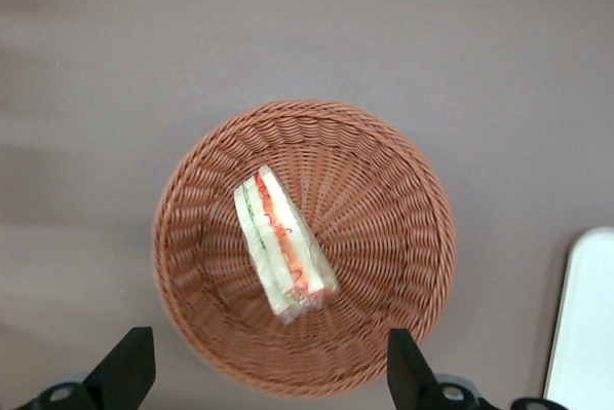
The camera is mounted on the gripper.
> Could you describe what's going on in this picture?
A robot's gripper, with two black fingers at the bottom edge, is looking down at items on a plain grey surface. Near the middle is a round brown woven basket with a clear-wrapped sandwich inside. Part of a white object with a rounded corner shows at the right edge.
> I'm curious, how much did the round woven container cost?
The photo doesn't show what it cost, so I can't tell.
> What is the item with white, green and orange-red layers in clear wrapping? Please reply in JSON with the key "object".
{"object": "sandwich"}
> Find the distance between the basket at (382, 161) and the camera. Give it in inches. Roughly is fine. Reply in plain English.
16in, roughly.
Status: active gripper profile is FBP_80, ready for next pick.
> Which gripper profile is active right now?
The active gripper profile is FBP_80.
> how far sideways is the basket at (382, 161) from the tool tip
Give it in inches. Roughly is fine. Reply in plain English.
Approximately 4in to the right.
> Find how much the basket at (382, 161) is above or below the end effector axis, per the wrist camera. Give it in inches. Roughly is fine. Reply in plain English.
Estimate: 2in up.
